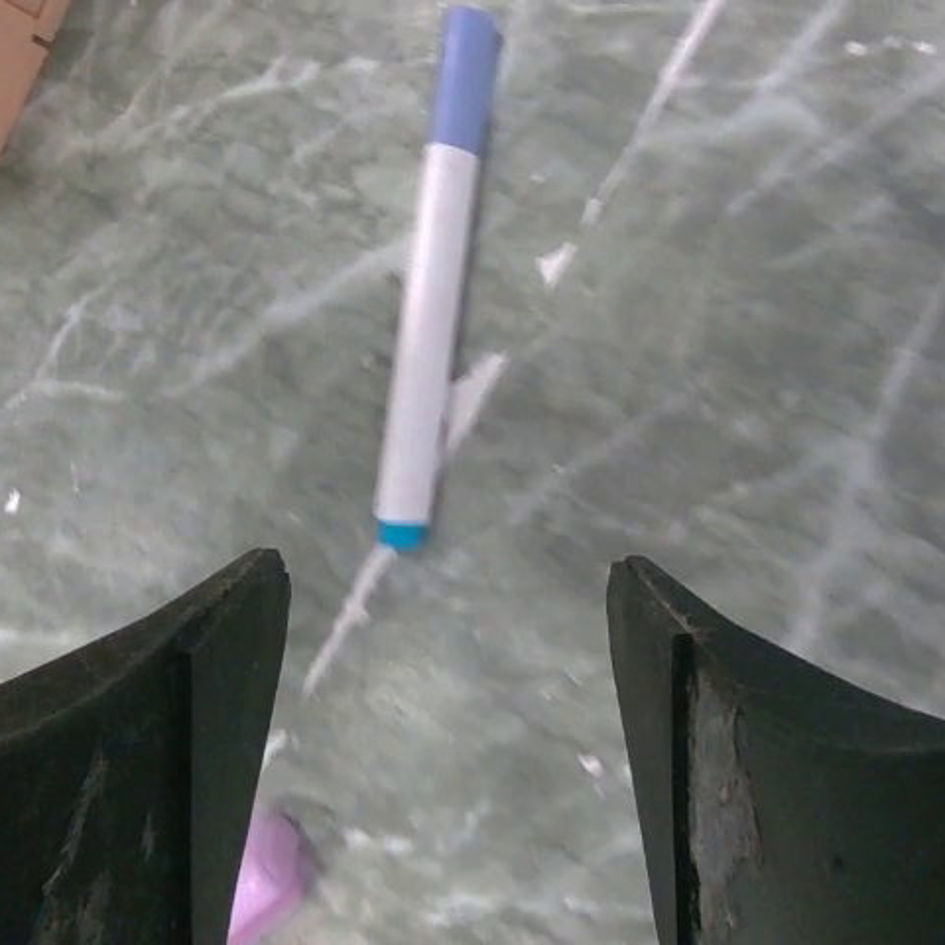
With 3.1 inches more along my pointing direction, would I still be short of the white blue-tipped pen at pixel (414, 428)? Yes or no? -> No.
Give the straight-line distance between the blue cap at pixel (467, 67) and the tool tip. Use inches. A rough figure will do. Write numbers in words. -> Five inches.
